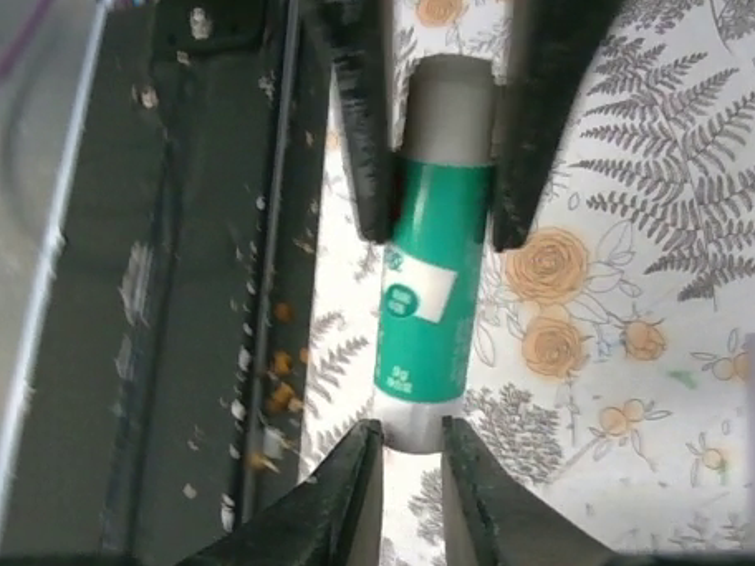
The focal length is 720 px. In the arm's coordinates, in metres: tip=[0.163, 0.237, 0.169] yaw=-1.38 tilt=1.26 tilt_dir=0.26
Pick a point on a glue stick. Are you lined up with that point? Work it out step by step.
Glue stick: pixel (434, 250)
Going straight down, the gripper lands at: (410, 433)
Offset right in the picture ≈ 0.010 m
Offset up in the picture ≈ 0.027 m
Picture right, in the arm's axes = (cos(yaw), sin(yaw)) = (cos(-1.38), sin(-1.38)) = (0.190, -0.982)
Picture up, in the arm's axes = (-sin(yaw), cos(yaw)) = (0.982, 0.190)
Move = offset right · picture right + offset up · picture up = 0.010 · (0.190, -0.982) + 0.027 · (0.982, 0.190) = (0.028, -0.005) m
Goal = tip + move = (0.163, 0.237) + (0.028, -0.005) = (0.191, 0.232) m
Distance to move = √(0.028² + (-0.005)²) = 0.028 m
Lined up (within 0.02 m)? 0.028 ≥ 0.02, so no
